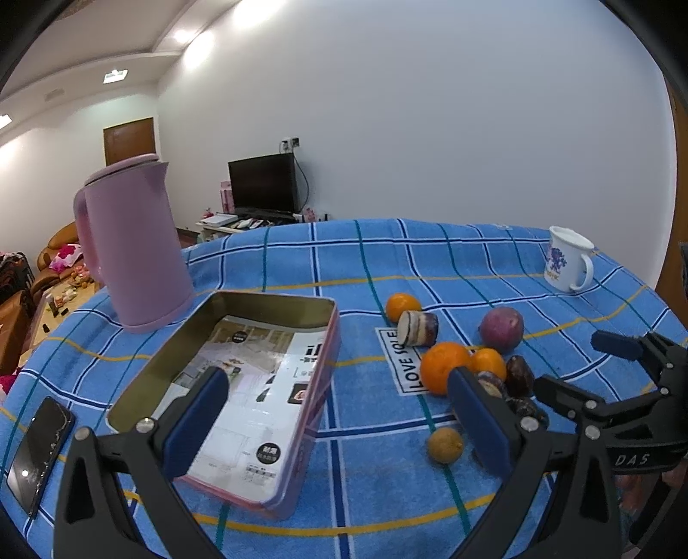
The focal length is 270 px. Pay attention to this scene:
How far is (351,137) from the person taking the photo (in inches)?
55.50

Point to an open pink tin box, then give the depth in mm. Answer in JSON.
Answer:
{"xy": [329, 344], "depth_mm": 219}

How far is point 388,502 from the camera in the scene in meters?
0.13

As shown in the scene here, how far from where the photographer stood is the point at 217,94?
1.84 meters

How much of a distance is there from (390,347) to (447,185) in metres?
1.28

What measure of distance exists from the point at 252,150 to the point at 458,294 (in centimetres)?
217.2

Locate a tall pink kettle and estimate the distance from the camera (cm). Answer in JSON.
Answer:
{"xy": [133, 241], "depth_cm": 24.8}

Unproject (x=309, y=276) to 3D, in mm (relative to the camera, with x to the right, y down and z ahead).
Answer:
(-40, -26, 385)

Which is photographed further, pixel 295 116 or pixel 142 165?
pixel 295 116

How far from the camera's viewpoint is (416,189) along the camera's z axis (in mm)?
1346

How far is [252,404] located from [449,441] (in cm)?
15.9

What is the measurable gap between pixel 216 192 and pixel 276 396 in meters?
2.79

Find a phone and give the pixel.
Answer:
(39,456)

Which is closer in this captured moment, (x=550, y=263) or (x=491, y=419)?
(x=491, y=419)

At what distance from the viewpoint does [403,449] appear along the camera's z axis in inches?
6.46

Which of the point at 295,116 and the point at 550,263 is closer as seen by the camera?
the point at 550,263

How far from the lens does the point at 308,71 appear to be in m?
1.30

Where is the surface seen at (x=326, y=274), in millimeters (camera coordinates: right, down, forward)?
(-15, -28, 386)

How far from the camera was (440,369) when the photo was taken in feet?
0.64

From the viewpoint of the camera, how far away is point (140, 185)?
23.1cm
